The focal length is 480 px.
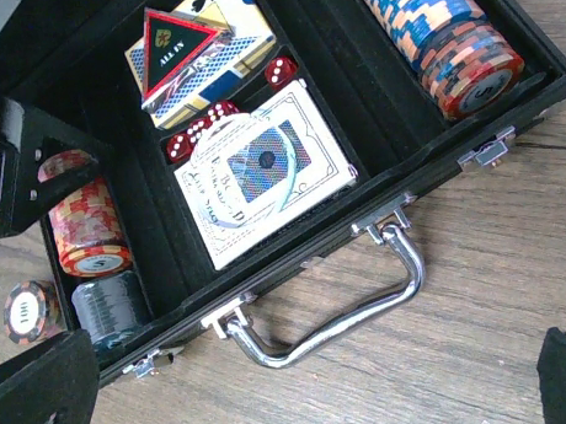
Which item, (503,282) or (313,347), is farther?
(313,347)

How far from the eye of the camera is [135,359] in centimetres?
25.5

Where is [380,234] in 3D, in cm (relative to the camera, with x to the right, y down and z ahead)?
(4.5, 1.0, 22.0)

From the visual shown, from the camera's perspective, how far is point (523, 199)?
21.7cm

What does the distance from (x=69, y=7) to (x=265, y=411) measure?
0.271 meters

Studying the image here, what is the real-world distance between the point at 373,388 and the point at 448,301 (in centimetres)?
5.6

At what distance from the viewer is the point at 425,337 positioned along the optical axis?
228 millimetres

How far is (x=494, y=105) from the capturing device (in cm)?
19.6

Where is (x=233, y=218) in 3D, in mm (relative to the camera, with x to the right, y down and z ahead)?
(-26, 3, 252)

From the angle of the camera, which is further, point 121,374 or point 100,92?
point 100,92

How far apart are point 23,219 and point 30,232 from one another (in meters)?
0.134

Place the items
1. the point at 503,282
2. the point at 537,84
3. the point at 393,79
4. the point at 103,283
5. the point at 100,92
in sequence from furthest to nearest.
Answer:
the point at 100,92 → the point at 103,283 → the point at 393,79 → the point at 503,282 → the point at 537,84

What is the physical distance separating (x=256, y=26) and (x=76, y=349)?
0.222 meters

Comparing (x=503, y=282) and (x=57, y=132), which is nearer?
(x=503, y=282)

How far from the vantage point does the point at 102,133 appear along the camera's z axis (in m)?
0.332

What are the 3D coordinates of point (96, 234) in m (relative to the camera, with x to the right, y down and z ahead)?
(-0.107, 0.012, 0.283)

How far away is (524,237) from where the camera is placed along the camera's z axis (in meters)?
0.214

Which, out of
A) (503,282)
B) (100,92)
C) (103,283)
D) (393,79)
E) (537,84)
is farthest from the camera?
(100,92)

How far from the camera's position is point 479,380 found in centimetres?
21.4

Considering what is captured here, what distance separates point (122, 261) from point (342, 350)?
138 mm

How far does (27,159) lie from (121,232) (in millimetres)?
72

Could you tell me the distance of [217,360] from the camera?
27.7cm

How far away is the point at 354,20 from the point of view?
0.842ft
